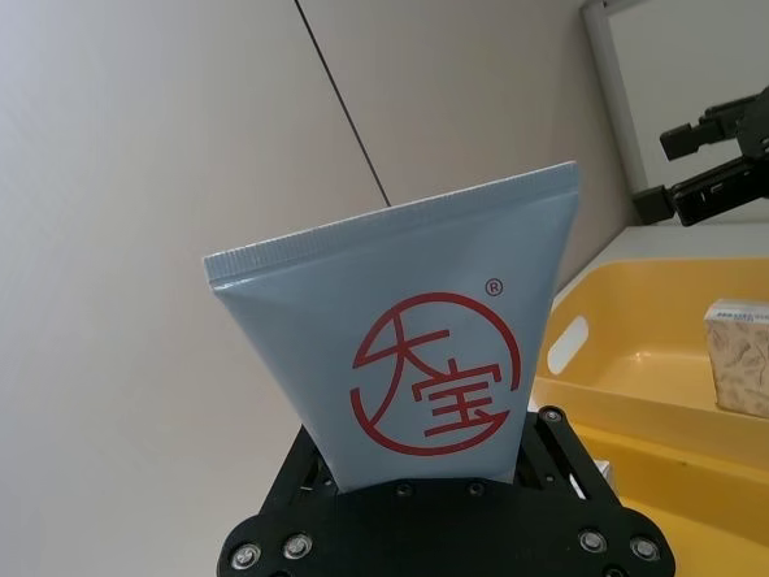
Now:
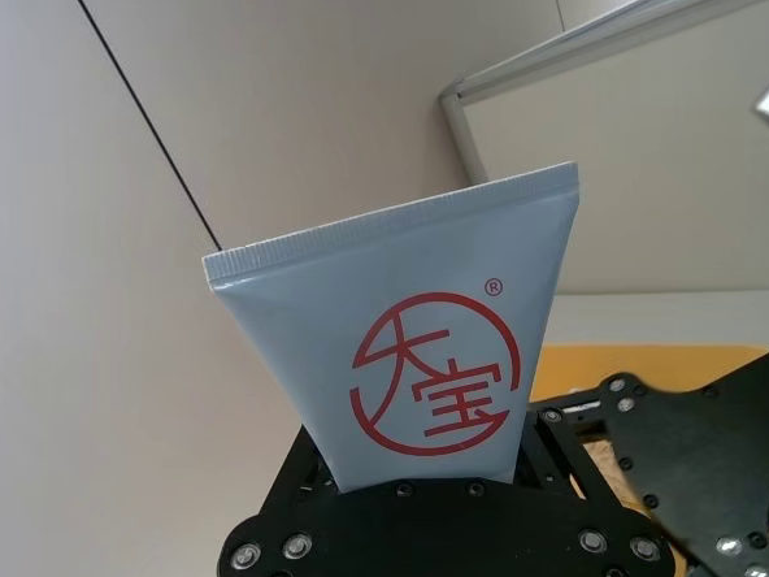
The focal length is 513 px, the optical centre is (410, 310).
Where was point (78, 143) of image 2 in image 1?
[254, 51]
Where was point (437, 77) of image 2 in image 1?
out of view
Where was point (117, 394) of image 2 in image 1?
hidden
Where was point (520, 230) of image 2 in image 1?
moved
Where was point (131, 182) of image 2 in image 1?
[295, 89]
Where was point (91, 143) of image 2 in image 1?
[264, 51]
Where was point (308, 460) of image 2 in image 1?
on the gripper
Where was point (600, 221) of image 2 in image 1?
hidden
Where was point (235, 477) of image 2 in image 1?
hidden
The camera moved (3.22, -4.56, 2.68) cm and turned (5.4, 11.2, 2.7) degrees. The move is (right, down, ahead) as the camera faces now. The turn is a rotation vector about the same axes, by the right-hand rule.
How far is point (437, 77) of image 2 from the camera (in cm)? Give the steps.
Match in image 1: out of view, so can't triangulate
Estimated depth ≈ 74.8 cm
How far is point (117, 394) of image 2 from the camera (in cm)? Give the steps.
Match in image 1: hidden, so can't triangulate
Estimated depth ≈ 44.1 cm
